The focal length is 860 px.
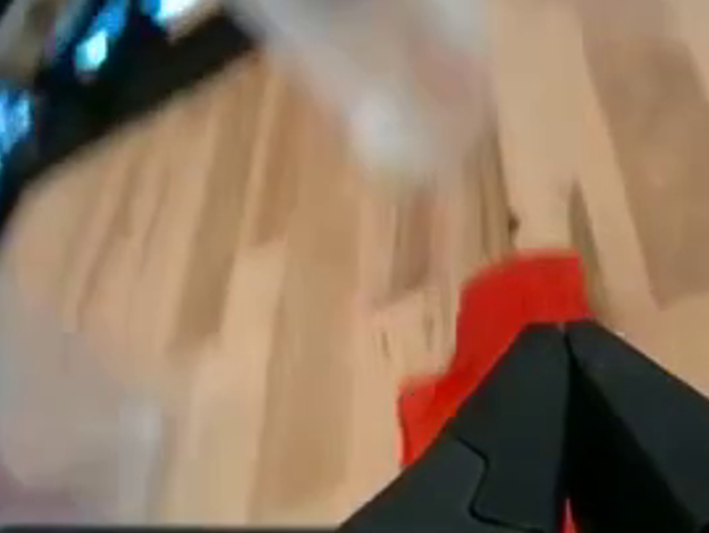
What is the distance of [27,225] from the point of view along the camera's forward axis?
0.716 m

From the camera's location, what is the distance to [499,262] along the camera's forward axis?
13.76 inches

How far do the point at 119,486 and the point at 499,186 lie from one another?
0.218 meters

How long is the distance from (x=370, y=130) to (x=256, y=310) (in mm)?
120

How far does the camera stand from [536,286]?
306 mm

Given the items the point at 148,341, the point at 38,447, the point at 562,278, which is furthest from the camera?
the point at 148,341

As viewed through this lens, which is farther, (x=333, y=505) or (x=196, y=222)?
(x=196, y=222)

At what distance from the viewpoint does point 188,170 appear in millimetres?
596

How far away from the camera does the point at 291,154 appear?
1.718 feet

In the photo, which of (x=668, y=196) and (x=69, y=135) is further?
(x=69, y=135)

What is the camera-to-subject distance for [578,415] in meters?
0.087

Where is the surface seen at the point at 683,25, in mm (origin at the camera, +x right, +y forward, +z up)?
(150, 369, 110)

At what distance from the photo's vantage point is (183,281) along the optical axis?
20.07 inches

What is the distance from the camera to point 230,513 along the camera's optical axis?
0.370m

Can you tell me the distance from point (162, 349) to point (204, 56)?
28.3cm

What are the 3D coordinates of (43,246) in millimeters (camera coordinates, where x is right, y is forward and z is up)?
(-229, 668, 16)

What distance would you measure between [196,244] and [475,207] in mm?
206

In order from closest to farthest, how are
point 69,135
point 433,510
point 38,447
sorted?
point 433,510, point 38,447, point 69,135

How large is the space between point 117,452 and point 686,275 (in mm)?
267

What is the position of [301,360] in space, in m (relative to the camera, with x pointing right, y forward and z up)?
(-0.023, 0.400, -0.042)

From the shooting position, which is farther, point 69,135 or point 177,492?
point 69,135

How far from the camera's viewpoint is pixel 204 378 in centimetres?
43.8

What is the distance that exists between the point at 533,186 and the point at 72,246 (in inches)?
15.19
